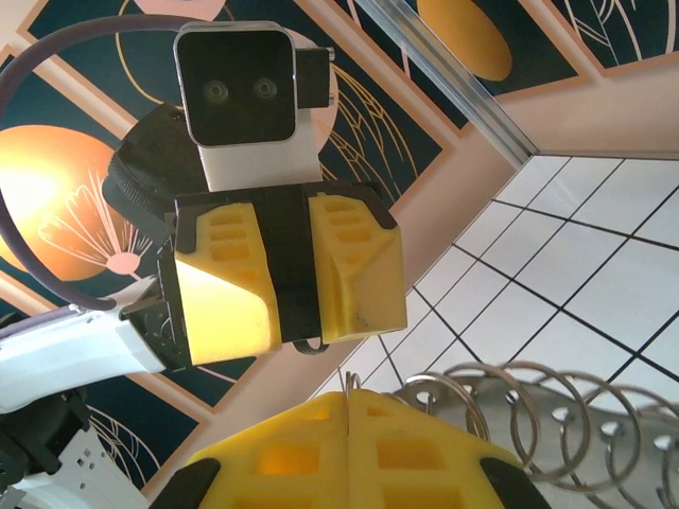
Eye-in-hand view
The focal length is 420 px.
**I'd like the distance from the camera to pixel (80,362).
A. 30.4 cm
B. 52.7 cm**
A. 30.4 cm

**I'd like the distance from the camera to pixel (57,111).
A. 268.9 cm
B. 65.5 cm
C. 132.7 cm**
B. 65.5 cm

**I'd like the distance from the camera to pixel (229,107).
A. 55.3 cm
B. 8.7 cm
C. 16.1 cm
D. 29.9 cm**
C. 16.1 cm

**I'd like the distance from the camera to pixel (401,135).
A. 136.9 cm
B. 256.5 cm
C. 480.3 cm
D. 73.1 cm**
D. 73.1 cm

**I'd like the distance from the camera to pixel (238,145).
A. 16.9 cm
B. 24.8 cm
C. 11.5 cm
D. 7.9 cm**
A. 16.9 cm

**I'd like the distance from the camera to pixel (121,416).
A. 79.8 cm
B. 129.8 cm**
A. 79.8 cm

